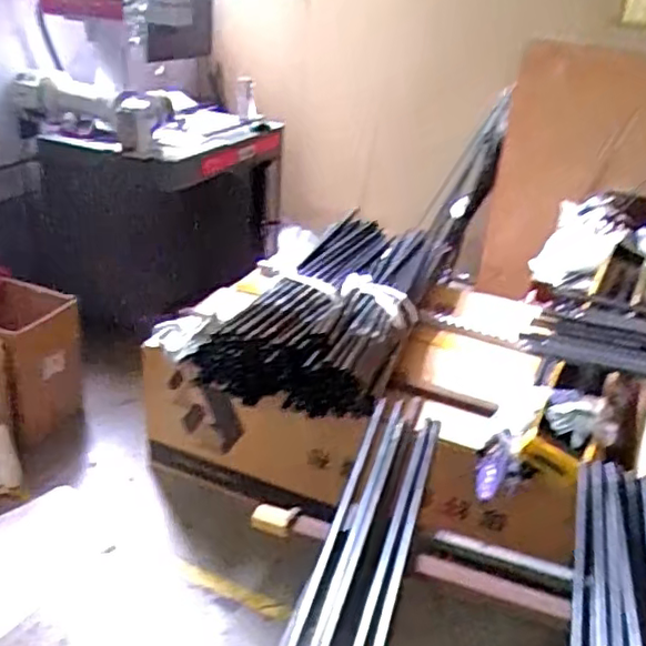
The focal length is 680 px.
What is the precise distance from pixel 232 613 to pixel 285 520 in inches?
20.90

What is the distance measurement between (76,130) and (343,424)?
1.516m

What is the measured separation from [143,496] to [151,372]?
337 mm

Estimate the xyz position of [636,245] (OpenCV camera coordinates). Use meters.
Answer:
(1.040, -0.256, 2.245)

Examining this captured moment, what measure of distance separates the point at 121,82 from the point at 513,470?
206.6 cm

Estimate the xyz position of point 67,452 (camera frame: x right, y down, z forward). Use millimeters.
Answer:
(-728, 368, 1927)

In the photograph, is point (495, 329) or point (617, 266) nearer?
point (495, 329)

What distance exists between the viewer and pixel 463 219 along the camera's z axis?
2.721 meters

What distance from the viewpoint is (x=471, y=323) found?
192.4 cm

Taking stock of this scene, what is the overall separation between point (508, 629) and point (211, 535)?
0.811m

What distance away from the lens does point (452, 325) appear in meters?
1.922

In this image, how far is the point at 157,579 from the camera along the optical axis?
5.195 ft

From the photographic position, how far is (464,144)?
8.809 feet

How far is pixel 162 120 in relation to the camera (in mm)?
2190

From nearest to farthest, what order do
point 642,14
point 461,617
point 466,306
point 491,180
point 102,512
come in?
point 461,617
point 102,512
point 466,306
point 642,14
point 491,180

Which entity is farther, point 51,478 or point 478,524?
point 51,478

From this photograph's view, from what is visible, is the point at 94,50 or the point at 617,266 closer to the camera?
the point at 617,266

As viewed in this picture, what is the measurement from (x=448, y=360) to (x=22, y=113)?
66.97 inches

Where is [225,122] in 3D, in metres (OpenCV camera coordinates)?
(-0.342, -0.705, 2.384)

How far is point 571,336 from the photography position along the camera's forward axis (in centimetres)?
160.9

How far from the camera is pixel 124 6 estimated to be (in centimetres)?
223.0

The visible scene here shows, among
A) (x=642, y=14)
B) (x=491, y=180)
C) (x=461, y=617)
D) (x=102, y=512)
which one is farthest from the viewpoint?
(x=491, y=180)

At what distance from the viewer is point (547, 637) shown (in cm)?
144.2
